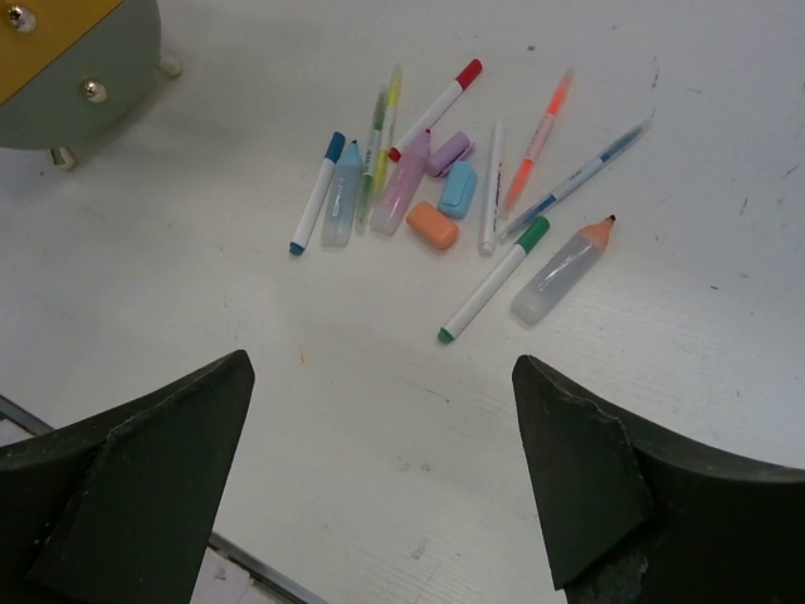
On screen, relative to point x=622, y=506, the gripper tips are higher.
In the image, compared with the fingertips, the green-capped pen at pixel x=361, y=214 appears higher.
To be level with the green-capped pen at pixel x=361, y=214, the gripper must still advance 0.245 metres.
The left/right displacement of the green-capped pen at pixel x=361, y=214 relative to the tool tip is 0.030 metres to the left.
